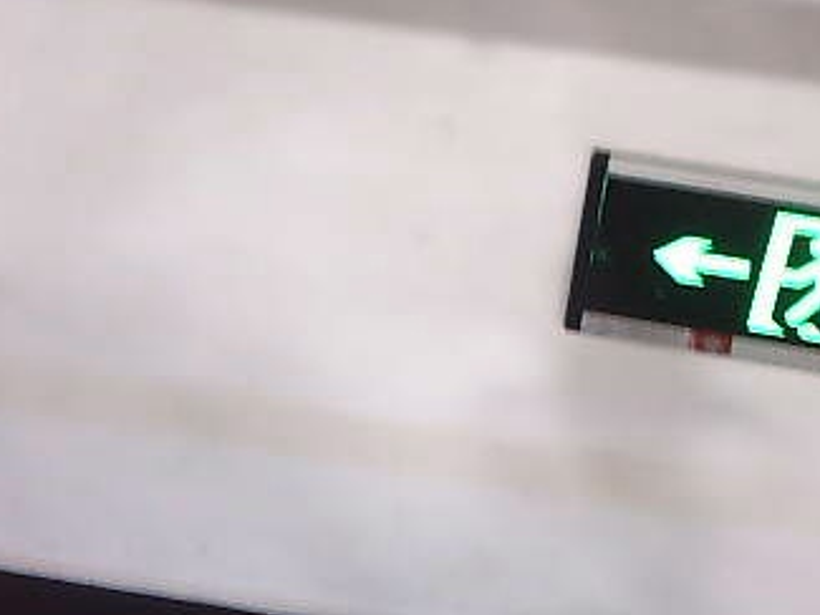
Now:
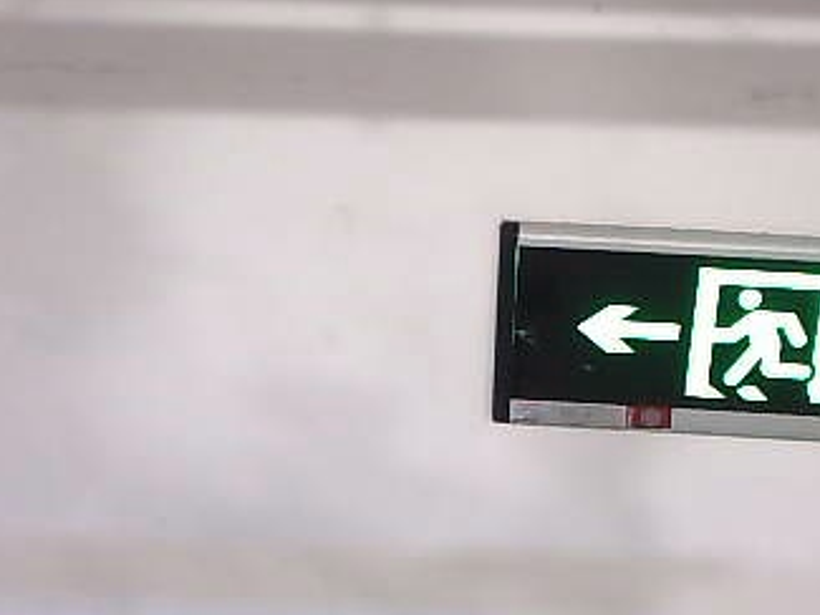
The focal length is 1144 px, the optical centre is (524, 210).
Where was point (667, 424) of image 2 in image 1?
[727, 351]
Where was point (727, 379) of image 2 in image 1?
[789, 318]
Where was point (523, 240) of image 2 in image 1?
[612, 169]
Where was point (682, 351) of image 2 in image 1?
[750, 288]
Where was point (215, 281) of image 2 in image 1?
[321, 175]
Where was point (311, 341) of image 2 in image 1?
[404, 239]
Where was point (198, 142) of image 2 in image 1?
[317, 48]
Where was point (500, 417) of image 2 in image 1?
[572, 325]
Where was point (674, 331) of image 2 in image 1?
[745, 268]
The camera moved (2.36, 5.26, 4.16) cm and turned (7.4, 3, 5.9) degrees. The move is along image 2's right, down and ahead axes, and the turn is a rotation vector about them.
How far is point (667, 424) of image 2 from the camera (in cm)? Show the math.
In image 1: (727, 351)
Lens distortion: small
With the camera's turn undone = (727, 351) rotated by (-7.4, -3, -5.9) degrees = (691, 483)
Shift in y = 483 - 424 = 59 px
Pixels from centre = 483 - 210 = 273 px
Depth = (focal length * move down - pixels from centre * move ahead) / shift = (1144 * 5.26 - 273 * 4.16) / 59 = (6017.44 - 1135.68) / 59 = 4881.76 / 59 = 82.7 cm
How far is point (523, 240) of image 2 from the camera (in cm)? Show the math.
In image 1: (612, 169)
Lens distortion: small
With the camera's turn undone = (612, 169) rotated by (-7.4, -3, -5.9) degrees = (555, 311)
Shift in y = 311 - 240 = 71 px
Pixels from centre = 311 - 210 = 101 px
Depth = (focal length * move down - pixels from centre * move ahead) / shift = (1144 * 5.26 - 101 * 4.16) / 71 = (6017.44 - 420.16) / 71 = 5597.28 / 71 = 78.8 cm
